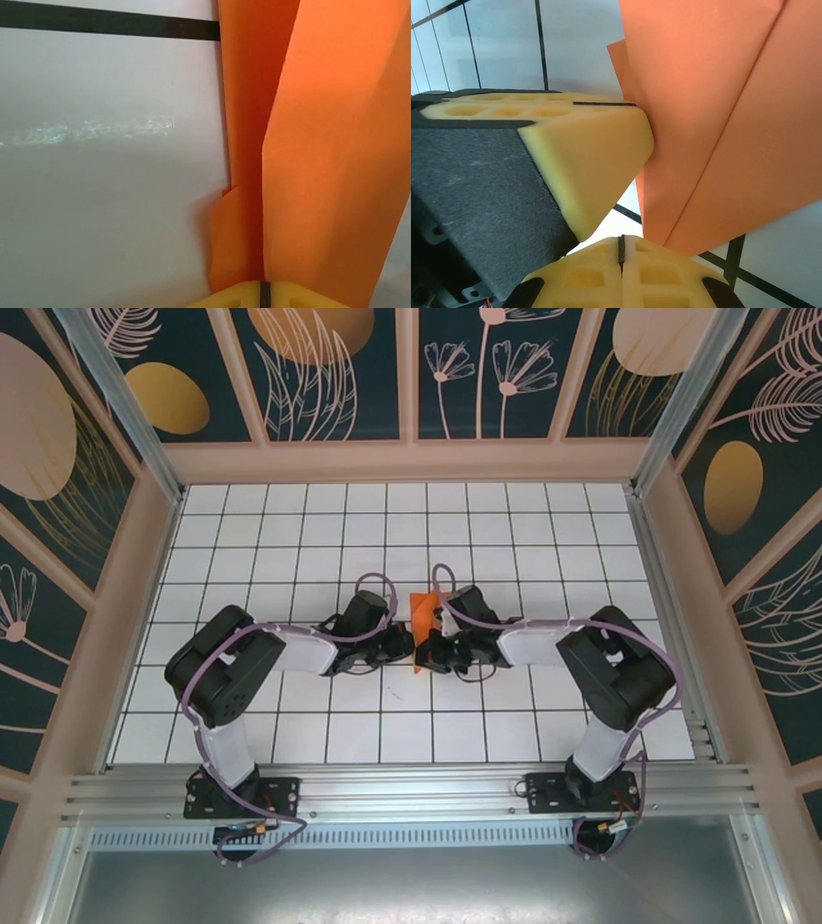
Query: Estimate the sideways and vertical offset of the paper plane located at [344, 106] from the gripper's line of sight.
Result: Correction is 2.0 centimetres right and 3.6 centimetres up.
Query: Project the fingertip-to-paper plane located at [344, 106] vector onto the approach axis: how long is it?
Result: 3.0 centimetres from the fingertips.
